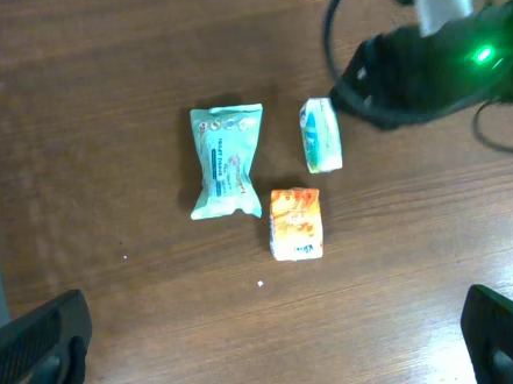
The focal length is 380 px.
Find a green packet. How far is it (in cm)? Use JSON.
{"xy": [225, 127], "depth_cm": 39.4}
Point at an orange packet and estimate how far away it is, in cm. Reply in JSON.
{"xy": [297, 244], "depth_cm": 40.3}
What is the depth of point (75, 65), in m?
0.429
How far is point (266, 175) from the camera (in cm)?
43.3
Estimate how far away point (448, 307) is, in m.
0.434
